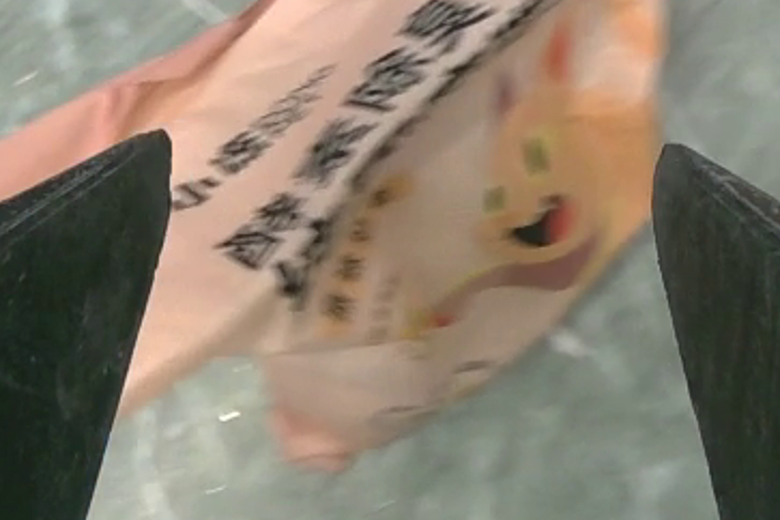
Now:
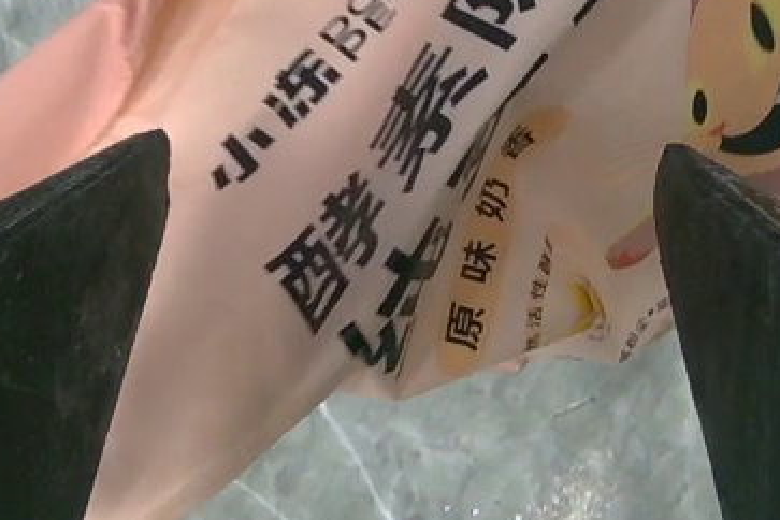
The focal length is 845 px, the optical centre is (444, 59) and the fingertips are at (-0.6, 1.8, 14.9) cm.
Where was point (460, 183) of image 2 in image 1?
[351, 198]
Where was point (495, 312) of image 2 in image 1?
[361, 302]
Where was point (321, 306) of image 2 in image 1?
[260, 258]
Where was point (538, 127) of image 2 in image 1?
[395, 188]
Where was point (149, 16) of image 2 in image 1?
[130, 104]
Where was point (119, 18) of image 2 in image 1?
[107, 102]
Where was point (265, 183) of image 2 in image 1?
[213, 205]
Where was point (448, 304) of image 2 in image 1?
[330, 289]
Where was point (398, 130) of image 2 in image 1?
[311, 165]
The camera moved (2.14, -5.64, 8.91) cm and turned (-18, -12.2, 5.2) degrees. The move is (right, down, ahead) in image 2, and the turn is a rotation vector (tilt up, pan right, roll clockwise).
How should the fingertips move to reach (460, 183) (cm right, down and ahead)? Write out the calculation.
Match in image 1: (351, 198)
Lens distortion: small
Without the rotation = (351, 198) rotated by (18, 12.2, -5.2) degrees = (534, -71)
Shift in y = -71 - 183 = -254 px
Pixels from centre = -71 - 59 = -130 px
Depth = (focal length × move down - pixels from centre × move ahead) / shift = (845 × (-5.64) - (-130) × 8.91) / (-254) = (-4765.8 - (-1158.3)) / (-254) = -3607.5 / (-254) = 14.2 cm
Right of the camera = (x - centre x) × depth / focal length = (460 - 444) × 14.2 / 845 = 0.3 cm
Down from the camera = (y - centre y) × depth / focal length = (183 - 59) × 14.2 / 845 = 2.1 cm
Offset = (right, down, depth) - fingertips = (0.3, 2.1, 14.2) - (-0.6, 1.8, 14.9) = (0.9, 0.3, -0.7) cm
Between the fingers? yes
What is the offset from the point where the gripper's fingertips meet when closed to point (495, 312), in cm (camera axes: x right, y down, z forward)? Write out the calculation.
Match in image 1: (361, 302)
Lens distortion: small
Without the rotation = (361, 302) rotated by (18, 12.2, -5.2) degrees = (552, 28)
Shift in y = 28 - 312 = -284 px
Pixels from centre = 28 - 59 = -31 px
Depth = (focal length × move down - pixels from centre × move ahead) / shift = (845 × (-5.64) - (-31) × 8.91) / (-284) = (-4765.8 - (-276.21)) / (-284) = -4489.59 / (-284) = 15.8 cm
Right of the camera = (x - centre x) × depth / focal length = (495 - 444) × 15.8 / 845 = 1.0 cm
Down from the camera = (y - centre y) × depth / focal length = (312 - 59) × 15.8 / 845 = 4.7 cm
Offset = (right, down, depth) - fingertips = (1.0, 4.7, 15.8) - (-0.6, 1.8, 14.9) = (1.6, 2.9, 0.9) cm
Between the fingers? no
